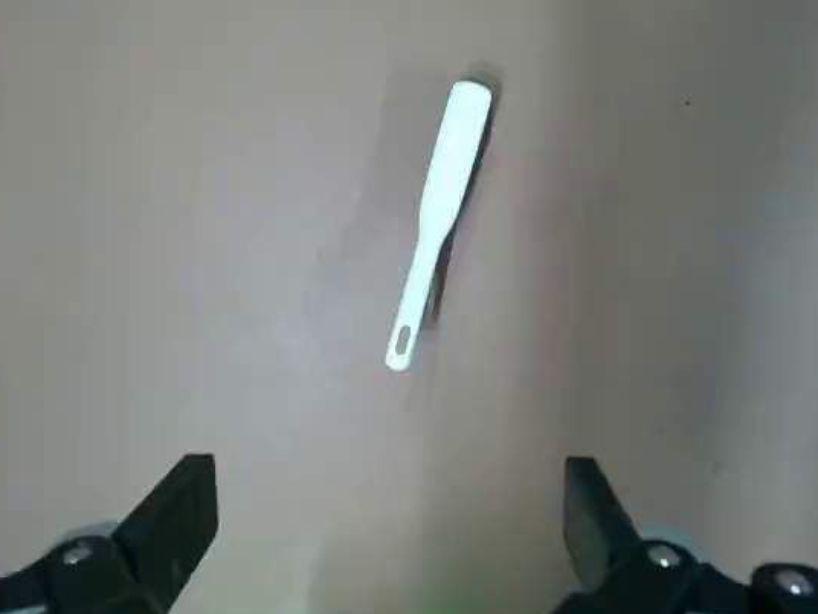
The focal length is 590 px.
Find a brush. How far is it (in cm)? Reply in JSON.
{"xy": [435, 223], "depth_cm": 57.2}
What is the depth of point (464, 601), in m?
0.676
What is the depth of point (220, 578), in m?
0.681
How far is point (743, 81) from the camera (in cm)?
58.2
